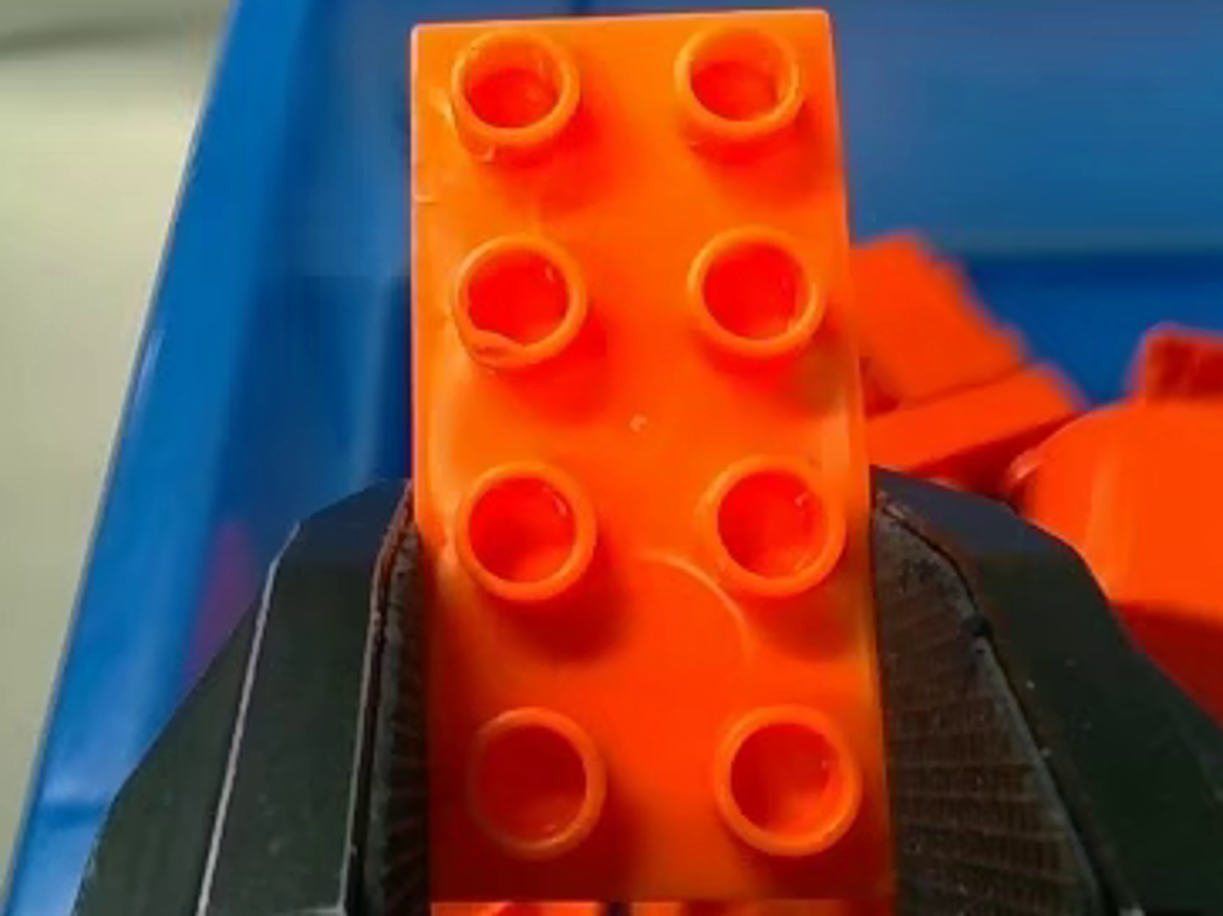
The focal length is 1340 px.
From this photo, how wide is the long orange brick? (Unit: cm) roughly 3.0 cm
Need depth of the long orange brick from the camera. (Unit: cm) roughly 8.9 cm
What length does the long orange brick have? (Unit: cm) roughly 6.1 cm
